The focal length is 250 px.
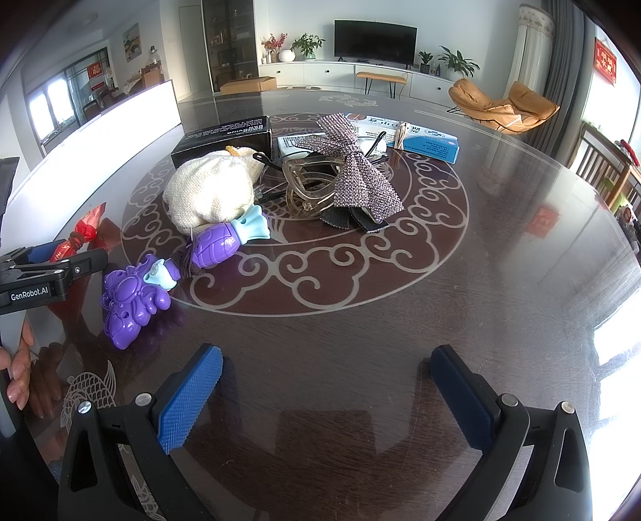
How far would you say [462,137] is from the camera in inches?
11.82

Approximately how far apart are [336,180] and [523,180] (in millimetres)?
282

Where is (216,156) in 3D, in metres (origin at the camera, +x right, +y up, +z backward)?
(-0.080, 0.087, -0.155)

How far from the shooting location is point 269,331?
121 mm

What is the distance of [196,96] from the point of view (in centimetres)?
277.9

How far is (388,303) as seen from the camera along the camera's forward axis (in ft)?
0.424

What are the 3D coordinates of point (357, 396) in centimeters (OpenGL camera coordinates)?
(1.4, -5.5, -10.1)

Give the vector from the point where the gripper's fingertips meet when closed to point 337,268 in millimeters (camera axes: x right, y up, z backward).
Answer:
(6, 40, -15)

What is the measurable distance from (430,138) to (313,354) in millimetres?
246

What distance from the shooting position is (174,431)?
5.6 cm

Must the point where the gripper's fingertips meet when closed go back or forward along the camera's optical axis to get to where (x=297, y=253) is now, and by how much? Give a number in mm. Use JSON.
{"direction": "forward", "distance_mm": 22}

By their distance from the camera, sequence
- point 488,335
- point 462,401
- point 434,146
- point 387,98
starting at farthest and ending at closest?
point 387,98 > point 434,146 > point 488,335 > point 462,401

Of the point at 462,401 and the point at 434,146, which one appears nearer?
the point at 462,401

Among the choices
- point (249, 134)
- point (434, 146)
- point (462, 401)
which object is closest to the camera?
point (462, 401)

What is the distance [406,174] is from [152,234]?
231mm

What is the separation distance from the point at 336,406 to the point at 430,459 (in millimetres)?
51

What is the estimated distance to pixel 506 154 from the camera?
28.6cm

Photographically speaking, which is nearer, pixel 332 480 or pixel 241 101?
pixel 332 480

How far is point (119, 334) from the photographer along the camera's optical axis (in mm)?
99

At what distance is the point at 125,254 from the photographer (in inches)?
5.98

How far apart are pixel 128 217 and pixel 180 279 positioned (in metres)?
0.124

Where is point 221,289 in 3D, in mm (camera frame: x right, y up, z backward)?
(-60, -9, -135)

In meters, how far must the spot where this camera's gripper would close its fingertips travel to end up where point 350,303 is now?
0.025

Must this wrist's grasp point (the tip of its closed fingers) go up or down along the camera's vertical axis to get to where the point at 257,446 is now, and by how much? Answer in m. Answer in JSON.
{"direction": "down", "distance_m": 0.039}

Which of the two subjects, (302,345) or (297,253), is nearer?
(302,345)

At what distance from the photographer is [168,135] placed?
0.326 m

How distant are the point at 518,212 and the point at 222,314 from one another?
0.270 metres
